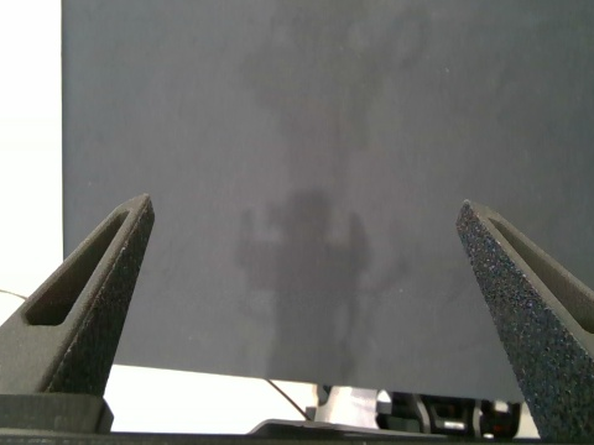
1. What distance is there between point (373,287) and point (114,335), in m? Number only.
0.347
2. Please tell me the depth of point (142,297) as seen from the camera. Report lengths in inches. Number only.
16.6
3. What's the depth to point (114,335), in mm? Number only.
91
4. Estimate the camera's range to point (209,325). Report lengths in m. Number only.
0.422
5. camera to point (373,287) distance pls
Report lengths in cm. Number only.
41.5
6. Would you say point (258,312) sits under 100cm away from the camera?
Yes.
